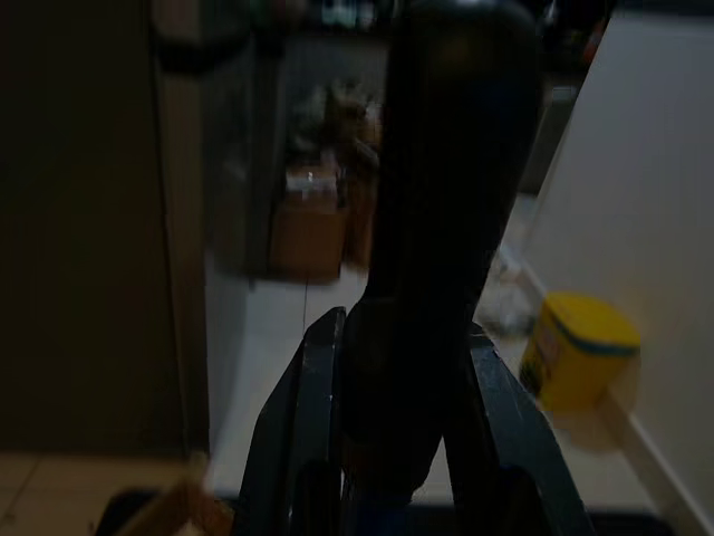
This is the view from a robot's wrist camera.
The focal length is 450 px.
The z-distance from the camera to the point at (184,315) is 725 mm.
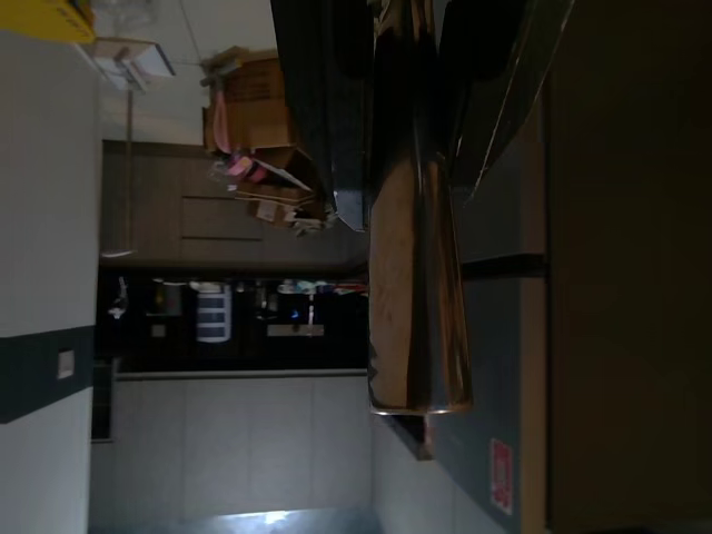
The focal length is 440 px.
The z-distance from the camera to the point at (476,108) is 69 mm.
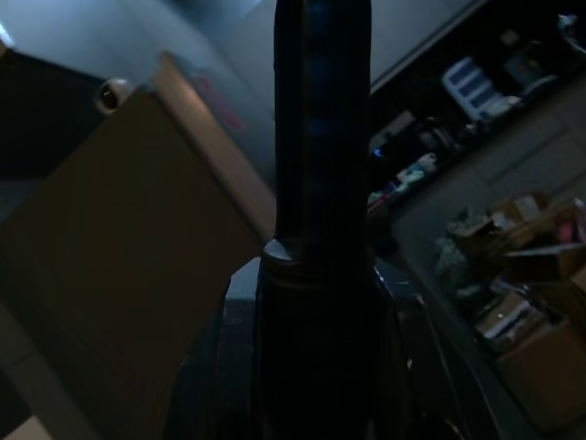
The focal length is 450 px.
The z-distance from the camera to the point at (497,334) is 1358 mm.
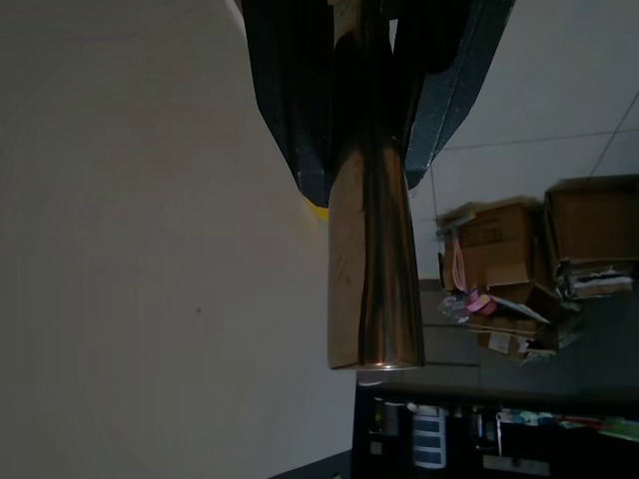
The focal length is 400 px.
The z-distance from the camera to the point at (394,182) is 69 mm.
